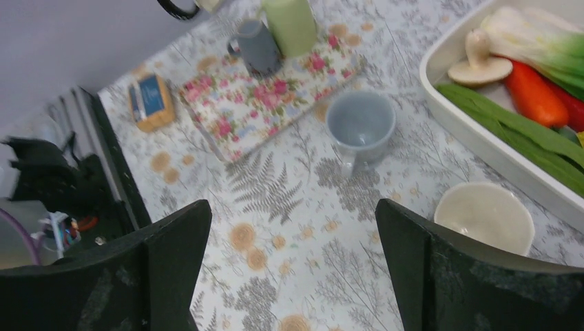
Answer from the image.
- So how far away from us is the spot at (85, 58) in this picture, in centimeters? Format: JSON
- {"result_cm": 62.9}
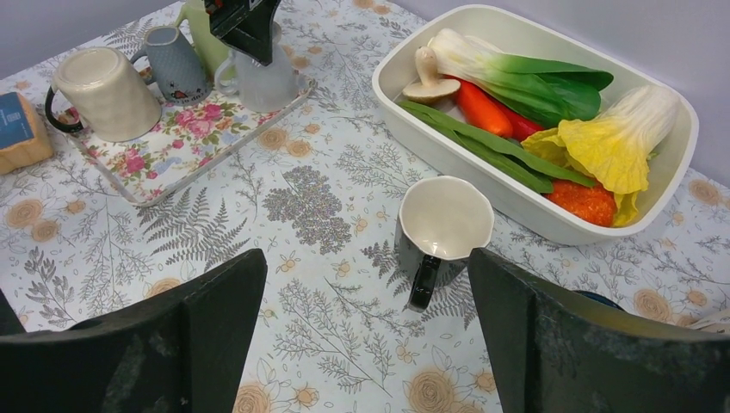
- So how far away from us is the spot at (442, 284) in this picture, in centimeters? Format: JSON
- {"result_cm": 40.6}
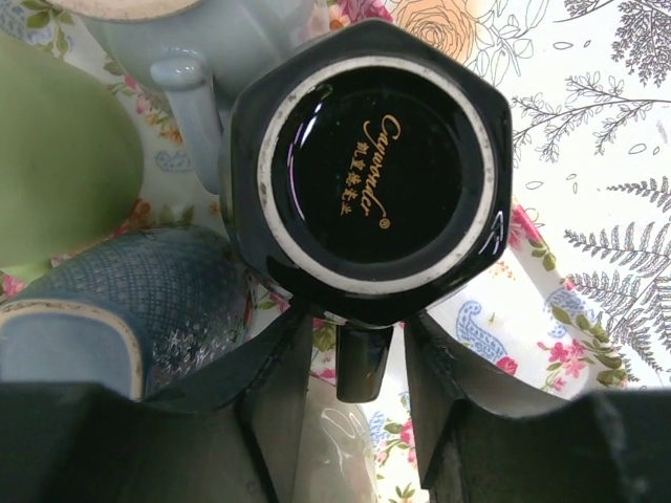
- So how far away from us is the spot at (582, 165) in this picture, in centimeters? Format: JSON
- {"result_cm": 20.2}
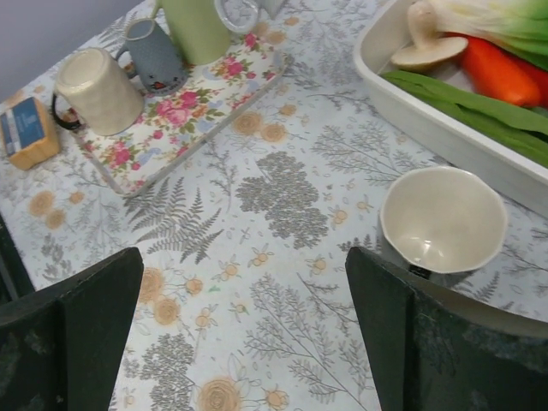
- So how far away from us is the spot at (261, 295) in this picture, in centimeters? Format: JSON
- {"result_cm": 38.0}
